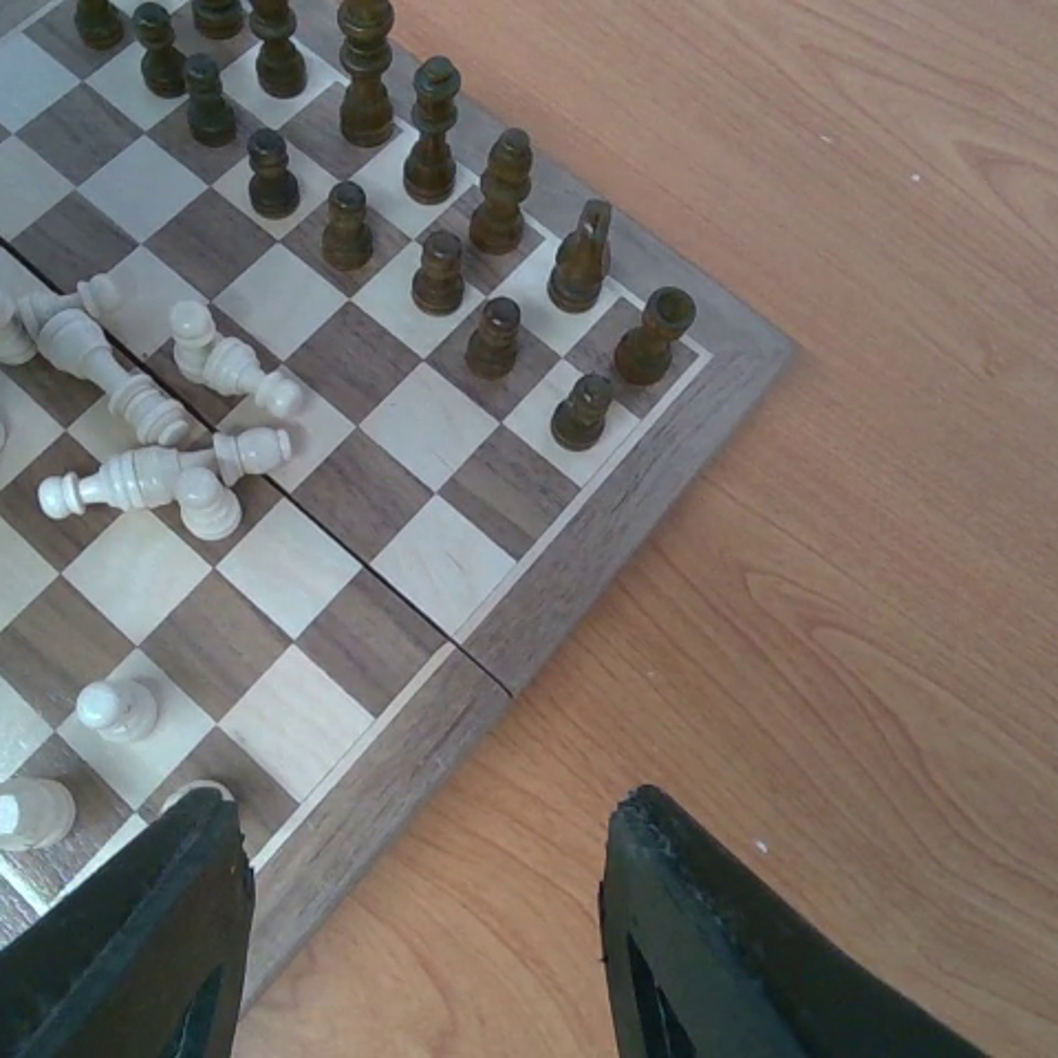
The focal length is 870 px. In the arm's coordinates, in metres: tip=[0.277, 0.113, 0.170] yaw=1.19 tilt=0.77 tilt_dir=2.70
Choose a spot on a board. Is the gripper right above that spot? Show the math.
Board: at (329, 651)
Spot straight below the gripper: (396, 819)
Gap right in the picture ≈ -0.018 m
Gap up in the picture ≈ 0.043 m
Picture right, in the arm's axes = (cos(yaw), sin(yaw)) = (cos(1.19), sin(1.19)) = (0.372, 0.928)
Picture up, in the arm's axes = (-sin(yaw), cos(yaw)) = (-0.928, 0.372)
Move = gap right × picture right + gap up × picture up = -0.018 × (0.372, 0.928) + 0.043 × (-0.928, 0.372) = (-0.047, -0.001) m
Target = tip + move = (0.277, 0.113) + (-0.047, -0.001) = (0.230, 0.112) m
Length of the move = √((-0.047)² + (-0.001)²) = 0.047 m
Lined up (within 0.02 m)? 0.047 ≥ 0.02, so no
